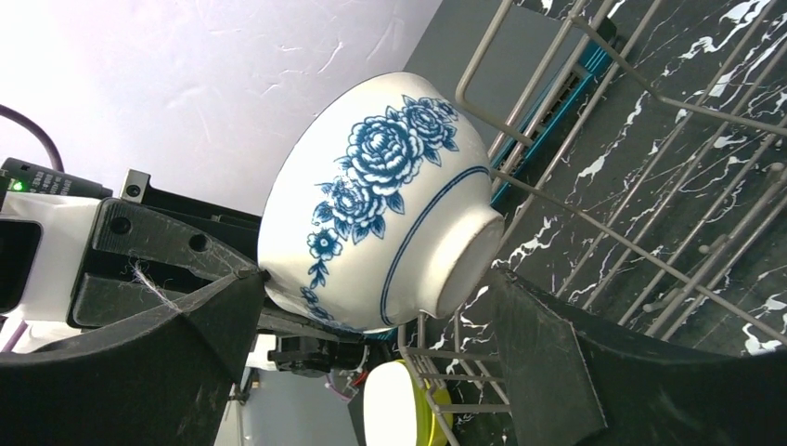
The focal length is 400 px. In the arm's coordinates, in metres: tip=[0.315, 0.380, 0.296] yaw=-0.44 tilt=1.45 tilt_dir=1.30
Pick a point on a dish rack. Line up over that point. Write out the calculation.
Dish rack: pixel (722, 253)
Spot straight below the gripper: (675, 352)
Gap right in the picture ≈ 0.054 m
Gap up in the picture ≈ 0.057 m
Picture right, in the arm's axes = (cos(yaw), sin(yaw)) = (cos(-0.44), sin(-0.44)) = (0.905, -0.426)
Picture up, in the arm's axes = (-sin(yaw), cos(yaw)) = (0.426, 0.905)
Move = gap right × picture right + gap up × picture up = 0.054 × (0.905, -0.426) + 0.057 × (0.426, 0.905) = (0.073, 0.029) m
Goal = tip + move = (0.315, 0.380) + (0.073, 0.029) = (0.388, 0.409) m
Distance to move = √(0.073² + 0.029²) = 0.079 m
Lined up before moving (within 0.02 m)? 0.079 ≥ 0.02, so no
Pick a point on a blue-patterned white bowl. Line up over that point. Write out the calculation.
Blue-patterned white bowl: pixel (380, 229)
Spot straight below the gripper: (675, 352)
Gap right in the picture ≈ 0.020 m, ignoring height (the point only appears left of the landing spot because of the viewpoint)
Gap up in the picture ≈ 0.006 m
Picture right, in the arm's axes = (cos(yaw), sin(yaw)) = (cos(-0.44), sin(-0.44)) = (0.905, -0.426)
Picture up, in the arm's axes = (-sin(yaw), cos(yaw)) = (0.426, 0.905)
Move = gap right × picture right + gap up × picture up = 0.020 × (0.905, -0.426) + 0.006 × (0.426, 0.905) = (0.021, -0.003) m
Goal = tip + move = (0.315, 0.380) + (0.021, -0.003) = (0.336, 0.377) m
Distance to move = √(0.021² + (-0.003)²) = 0.021 m
Lined up before moving (within 0.02 m)? 0.021 ≥ 0.02, so no
